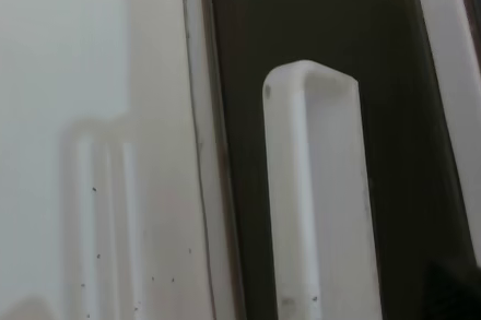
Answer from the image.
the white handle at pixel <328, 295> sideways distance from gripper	4 centimeters to the right
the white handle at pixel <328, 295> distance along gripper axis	3 centimeters
